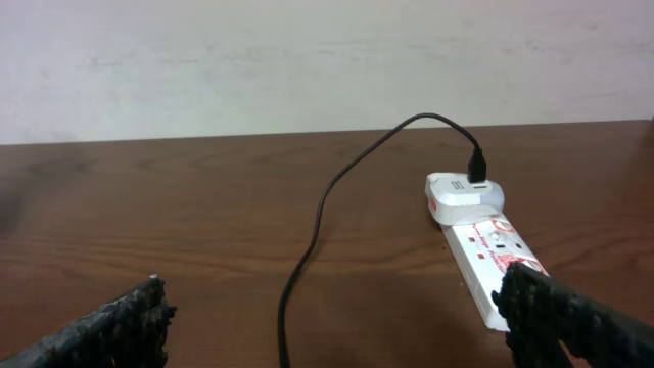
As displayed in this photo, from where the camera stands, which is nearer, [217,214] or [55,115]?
[217,214]

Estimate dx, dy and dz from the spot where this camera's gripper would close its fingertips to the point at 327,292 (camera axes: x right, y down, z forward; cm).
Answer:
(0.4, 6.7, 21.1)

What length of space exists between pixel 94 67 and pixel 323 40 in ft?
1.321

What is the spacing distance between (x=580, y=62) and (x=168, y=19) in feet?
2.254

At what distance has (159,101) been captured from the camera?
0.603 m

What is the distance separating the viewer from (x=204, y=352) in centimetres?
26.2

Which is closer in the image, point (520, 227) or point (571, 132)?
point (520, 227)

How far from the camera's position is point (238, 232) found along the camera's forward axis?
0.387m

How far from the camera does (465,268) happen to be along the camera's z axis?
306 millimetres

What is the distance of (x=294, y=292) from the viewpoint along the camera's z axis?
0.308m

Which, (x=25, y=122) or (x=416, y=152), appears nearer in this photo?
(x=416, y=152)

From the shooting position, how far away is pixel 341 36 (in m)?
0.539

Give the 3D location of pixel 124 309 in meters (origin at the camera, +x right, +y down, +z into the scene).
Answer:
(-0.047, 0.030, 0.078)

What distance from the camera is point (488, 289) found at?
269 mm

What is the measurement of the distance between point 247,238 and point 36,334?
7.83 inches

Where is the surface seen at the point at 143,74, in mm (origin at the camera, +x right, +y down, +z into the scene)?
(-317, -190, 578)

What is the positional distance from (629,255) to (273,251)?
359mm

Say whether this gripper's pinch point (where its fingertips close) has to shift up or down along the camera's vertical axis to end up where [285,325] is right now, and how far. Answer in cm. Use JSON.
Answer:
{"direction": "down", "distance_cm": 8.6}

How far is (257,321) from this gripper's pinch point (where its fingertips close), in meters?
0.215

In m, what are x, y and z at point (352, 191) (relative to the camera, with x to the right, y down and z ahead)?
(0.038, 0.012, 0.449)

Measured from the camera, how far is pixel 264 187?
0.469 meters

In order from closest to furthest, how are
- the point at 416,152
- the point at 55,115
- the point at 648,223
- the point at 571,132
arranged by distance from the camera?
the point at 648,223 → the point at 416,152 → the point at 571,132 → the point at 55,115

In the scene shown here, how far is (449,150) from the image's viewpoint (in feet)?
1.753

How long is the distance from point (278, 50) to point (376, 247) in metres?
0.376

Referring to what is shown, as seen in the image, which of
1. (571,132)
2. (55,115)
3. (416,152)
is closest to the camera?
(416,152)

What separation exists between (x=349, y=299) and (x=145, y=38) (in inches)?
20.94

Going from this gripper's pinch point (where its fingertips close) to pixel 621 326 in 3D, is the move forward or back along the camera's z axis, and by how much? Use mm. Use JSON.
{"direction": "back", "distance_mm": 36}
